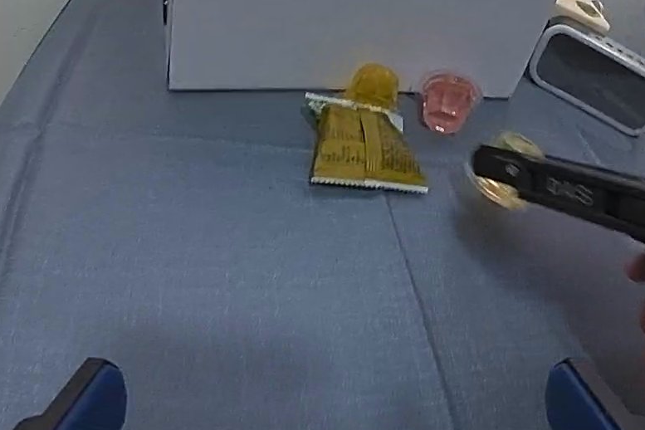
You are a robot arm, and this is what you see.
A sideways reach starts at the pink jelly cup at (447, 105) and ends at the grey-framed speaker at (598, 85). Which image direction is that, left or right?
right
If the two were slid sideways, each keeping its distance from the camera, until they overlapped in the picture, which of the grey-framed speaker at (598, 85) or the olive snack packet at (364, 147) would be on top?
the olive snack packet
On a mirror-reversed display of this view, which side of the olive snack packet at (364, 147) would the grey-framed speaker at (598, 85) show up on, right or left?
left
